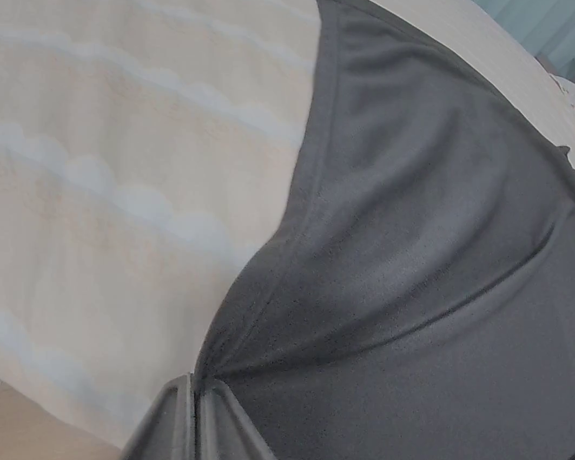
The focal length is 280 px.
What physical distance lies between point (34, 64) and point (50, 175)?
89mm

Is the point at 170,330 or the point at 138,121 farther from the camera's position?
the point at 138,121

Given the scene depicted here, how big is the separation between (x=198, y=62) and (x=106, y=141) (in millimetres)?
82

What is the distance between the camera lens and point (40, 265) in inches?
3.15

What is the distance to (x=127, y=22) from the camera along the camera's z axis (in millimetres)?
146

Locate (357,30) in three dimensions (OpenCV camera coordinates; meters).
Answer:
(0.071, -0.170, 0.222)

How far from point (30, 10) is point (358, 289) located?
0.295m

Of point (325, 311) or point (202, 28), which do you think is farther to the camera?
point (202, 28)

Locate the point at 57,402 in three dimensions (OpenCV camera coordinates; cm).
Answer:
(-8.5, 7.0, 7.3)

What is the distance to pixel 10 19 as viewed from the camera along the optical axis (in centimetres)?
11.0

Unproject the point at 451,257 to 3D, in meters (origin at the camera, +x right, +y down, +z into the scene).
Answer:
(0.099, 0.015, 0.165)

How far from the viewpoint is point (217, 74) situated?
155mm

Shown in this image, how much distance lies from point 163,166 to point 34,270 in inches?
2.87

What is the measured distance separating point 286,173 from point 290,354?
87mm

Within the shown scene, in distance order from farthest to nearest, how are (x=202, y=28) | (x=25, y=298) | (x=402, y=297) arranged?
(x=202, y=28) → (x=402, y=297) → (x=25, y=298)

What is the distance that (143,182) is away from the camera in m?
0.111

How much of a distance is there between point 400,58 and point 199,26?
17.3cm

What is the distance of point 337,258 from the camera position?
135 mm

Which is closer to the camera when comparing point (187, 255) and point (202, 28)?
point (187, 255)

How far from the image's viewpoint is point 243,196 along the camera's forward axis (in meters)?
0.130

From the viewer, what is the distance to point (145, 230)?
104 mm

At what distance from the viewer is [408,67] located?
23.1 centimetres

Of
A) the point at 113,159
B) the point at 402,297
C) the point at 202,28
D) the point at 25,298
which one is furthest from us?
the point at 202,28
